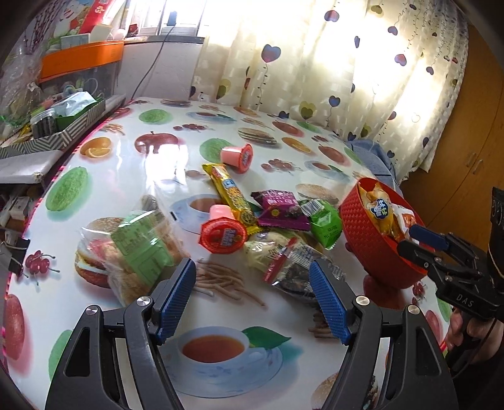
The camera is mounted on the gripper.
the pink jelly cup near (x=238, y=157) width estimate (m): 0.050
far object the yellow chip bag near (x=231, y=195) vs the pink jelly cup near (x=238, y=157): pink jelly cup
